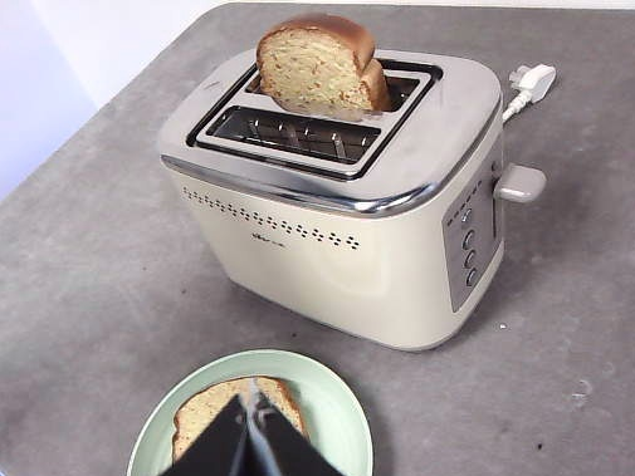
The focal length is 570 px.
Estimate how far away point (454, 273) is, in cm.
40.1
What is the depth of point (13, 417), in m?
0.58
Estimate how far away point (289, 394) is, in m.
0.47
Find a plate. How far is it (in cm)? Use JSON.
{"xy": [336, 423], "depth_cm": 45.3}
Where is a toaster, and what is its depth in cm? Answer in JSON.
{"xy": [361, 220], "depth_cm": 35.1}
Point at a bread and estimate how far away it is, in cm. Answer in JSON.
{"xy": [317, 65], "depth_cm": 41.5}
